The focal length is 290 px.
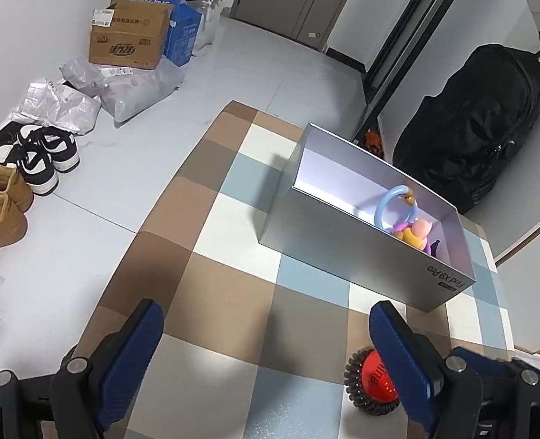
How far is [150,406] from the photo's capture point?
4.99 inches

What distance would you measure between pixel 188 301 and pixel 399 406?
0.18 m

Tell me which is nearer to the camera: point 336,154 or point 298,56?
point 336,154

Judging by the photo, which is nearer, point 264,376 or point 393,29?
point 264,376

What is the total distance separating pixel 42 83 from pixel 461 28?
148.4cm

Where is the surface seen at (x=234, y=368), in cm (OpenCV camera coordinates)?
(-2.1, 9.0, 16.0)

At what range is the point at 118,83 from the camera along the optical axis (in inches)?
30.98

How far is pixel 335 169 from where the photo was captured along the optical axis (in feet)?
0.90

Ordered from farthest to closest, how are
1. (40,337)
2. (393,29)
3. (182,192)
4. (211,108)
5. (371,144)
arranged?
1. (393,29)
2. (371,144)
3. (211,108)
4. (40,337)
5. (182,192)

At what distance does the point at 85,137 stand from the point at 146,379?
2.874 feet

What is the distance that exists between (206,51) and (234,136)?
142.8 centimetres

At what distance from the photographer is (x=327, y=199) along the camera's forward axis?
29.0cm

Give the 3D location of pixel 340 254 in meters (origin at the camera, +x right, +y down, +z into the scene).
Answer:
(0.053, 0.026, 0.214)

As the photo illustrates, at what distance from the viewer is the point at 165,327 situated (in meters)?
0.16

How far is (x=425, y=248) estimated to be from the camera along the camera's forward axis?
270 millimetres

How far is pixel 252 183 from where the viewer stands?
0.867 ft

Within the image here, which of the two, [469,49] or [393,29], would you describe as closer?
[469,49]

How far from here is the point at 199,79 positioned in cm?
119.1

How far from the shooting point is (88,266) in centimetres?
55.8

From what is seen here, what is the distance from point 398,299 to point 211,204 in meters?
0.18

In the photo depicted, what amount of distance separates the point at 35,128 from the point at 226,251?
0.84 m

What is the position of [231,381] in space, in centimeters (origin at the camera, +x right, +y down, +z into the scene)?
(-2.2, 9.5, 15.4)

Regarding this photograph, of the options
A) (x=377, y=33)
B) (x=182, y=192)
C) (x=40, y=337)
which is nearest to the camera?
(x=182, y=192)
